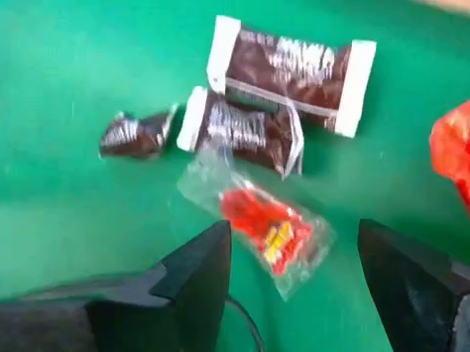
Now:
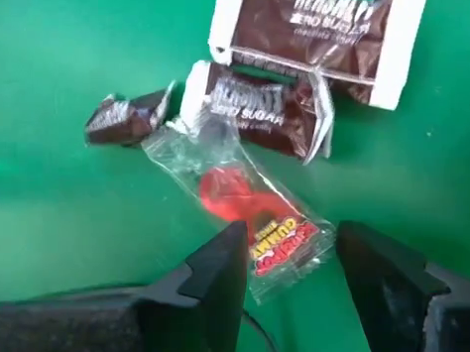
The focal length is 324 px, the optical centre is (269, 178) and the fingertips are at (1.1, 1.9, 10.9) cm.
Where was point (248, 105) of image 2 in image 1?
[238, 128]
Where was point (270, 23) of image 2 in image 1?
[256, 62]
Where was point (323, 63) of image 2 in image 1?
[298, 97]
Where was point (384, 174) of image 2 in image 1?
[346, 187]
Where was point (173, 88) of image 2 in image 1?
[175, 111]
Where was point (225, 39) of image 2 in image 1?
[221, 71]
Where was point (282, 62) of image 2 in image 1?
[265, 94]
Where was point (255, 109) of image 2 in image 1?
[244, 132]
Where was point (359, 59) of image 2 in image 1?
[325, 96]
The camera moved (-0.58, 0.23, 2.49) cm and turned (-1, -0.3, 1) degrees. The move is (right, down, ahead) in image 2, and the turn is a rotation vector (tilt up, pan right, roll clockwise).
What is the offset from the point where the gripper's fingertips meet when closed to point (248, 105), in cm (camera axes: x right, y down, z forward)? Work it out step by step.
In image 1: (238, 128)
Lens distortion: small
With the camera's turn undone = (238, 128) rotated by (1, 0.3, -1) degrees = (239, 123)
Shift in y = 123 - 105 = 18 px
Pixels from centre = 123 - 178 = -55 px
Depth = (focal length · move down - pixels from centre · move ahead) / shift = (324 · 0.23 - (-55) · 2.49) / 18 = (74.52 - (-136.95)) / 18 = 211.47 / 18 = 11.7 cm
Right of the camera = (x - centre x) · depth / focal length = (248 - 269) · 11.7 / 324 = -0.8 cm
Down from the camera = (y - centre y) · depth / focal length = (105 - 178) · 11.7 / 324 = -2.6 cm
From the fingertips = (right, down, depth) - fingertips = (-0.8, -2.6, 11.7) - (1.1, 1.9, 10.9) = (-1.9, -4.5, 0.8) cm
If I closed now, would that point be between the fingertips? no
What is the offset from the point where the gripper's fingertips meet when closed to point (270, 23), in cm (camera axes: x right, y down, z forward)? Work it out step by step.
In image 1: (256, 62)
Lens distortion: small
With the camera's turn undone = (256, 62) rotated by (1, 0.3, -1) degrees = (256, 56)
Shift in y = 56 - 23 = 33 px
Pixels from centre = 56 - 178 = -122 px
Depth = (focal length · move down - pixels from centre · move ahead) / shift = (324 · 0.23 - (-122) · 2.49) / 33 = (74.52 - (-303.78)) / 33 = 378.3 / 33 = 11.5 cm
Right of the camera = (x - centre x) · depth / focal length = (270 - 269) · 11.5 / 324 = 0.0 cm
Down from the camera = (y - centre y) · depth / focal length = (23 - 178) · 11.5 / 324 = -5.5 cm
From the fingertips = (right, down, depth) - fingertips = (0.0, -5.5, 11.5) - (1.1, 1.9, 10.9) = (-1.1, -7.4, 0.6) cm
If I closed now, would that point be between the fingertips? no
